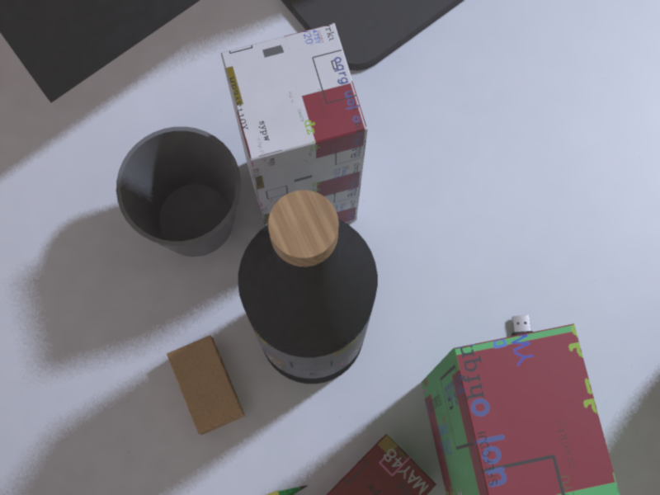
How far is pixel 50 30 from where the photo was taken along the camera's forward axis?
1.887 ft

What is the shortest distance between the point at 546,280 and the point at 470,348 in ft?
0.701

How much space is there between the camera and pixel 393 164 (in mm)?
736

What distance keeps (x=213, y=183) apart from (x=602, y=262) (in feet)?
0.968

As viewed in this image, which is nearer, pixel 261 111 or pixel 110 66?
pixel 261 111

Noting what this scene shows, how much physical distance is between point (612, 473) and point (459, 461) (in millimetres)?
102

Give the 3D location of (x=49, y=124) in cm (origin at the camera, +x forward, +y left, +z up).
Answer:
(74.2, 21.5, 9.4)

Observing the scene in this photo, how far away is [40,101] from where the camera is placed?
74.6 cm

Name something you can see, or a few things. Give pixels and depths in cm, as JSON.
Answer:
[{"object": "box", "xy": [205, 384], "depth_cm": 67.3}, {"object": "bottle", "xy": [308, 289], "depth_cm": 47.0}]

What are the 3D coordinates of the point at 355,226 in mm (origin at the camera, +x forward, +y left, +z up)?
(724, -19, 16)

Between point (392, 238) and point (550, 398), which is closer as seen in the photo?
point (550, 398)

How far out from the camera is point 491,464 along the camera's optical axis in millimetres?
507

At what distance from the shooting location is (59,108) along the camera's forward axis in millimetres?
745

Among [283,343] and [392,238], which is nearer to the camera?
[283,343]

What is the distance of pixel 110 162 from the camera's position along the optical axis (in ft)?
2.411

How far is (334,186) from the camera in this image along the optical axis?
624mm

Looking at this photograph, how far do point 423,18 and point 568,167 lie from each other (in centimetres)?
16.1

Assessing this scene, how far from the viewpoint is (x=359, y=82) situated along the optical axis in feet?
2.466
